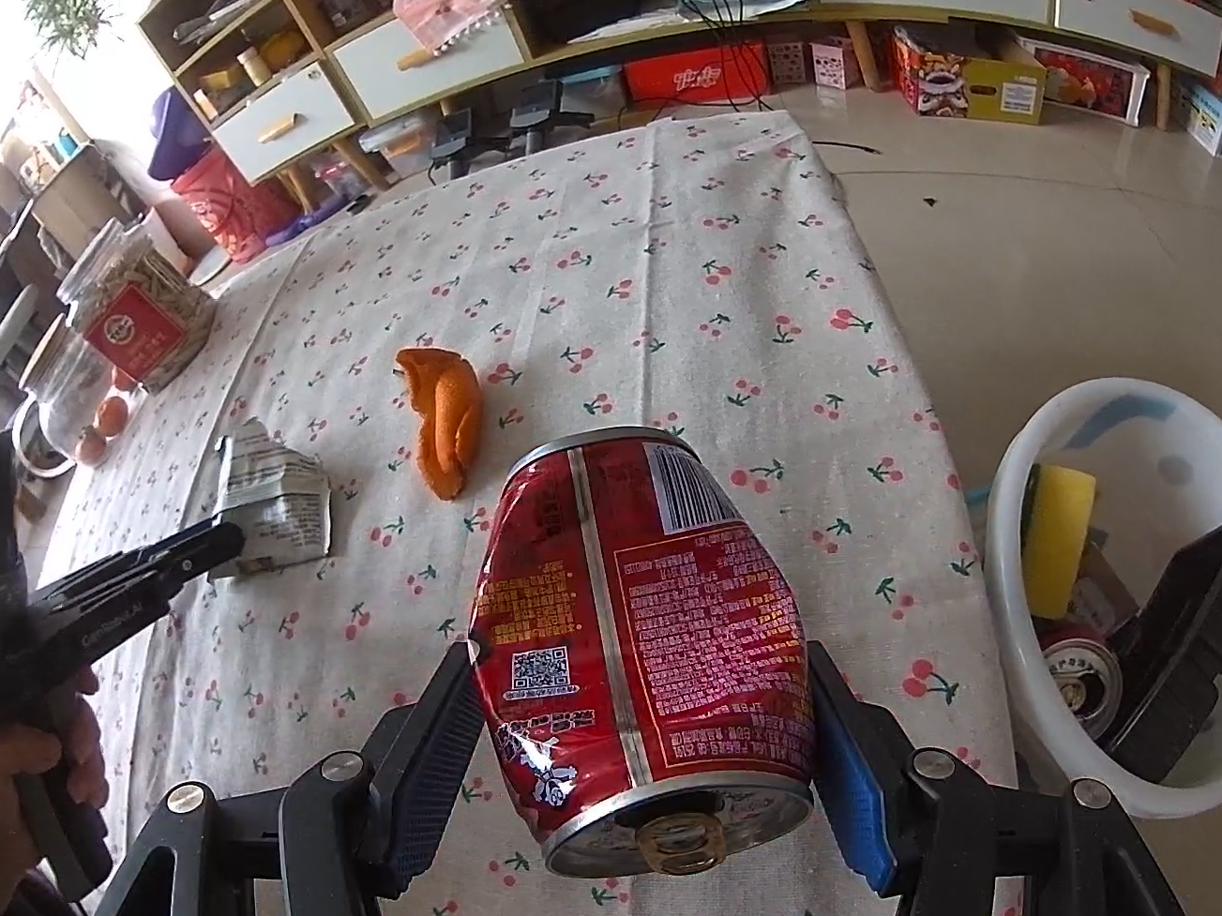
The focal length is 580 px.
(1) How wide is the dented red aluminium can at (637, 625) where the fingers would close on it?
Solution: Looks like 5.8 centimeters.
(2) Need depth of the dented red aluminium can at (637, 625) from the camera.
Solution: 9.5 centimeters, roughly.
